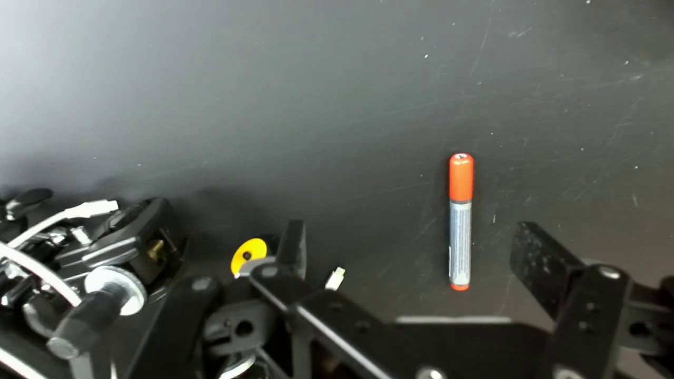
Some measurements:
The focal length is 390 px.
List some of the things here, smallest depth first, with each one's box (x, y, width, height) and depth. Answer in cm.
- white USB connector: [64, 200, 55, 19], 29.7 cm
- yellow disc: [231, 238, 36, 37], 30.8 cm
- red marker: [449, 153, 25, 138], 31.0 cm

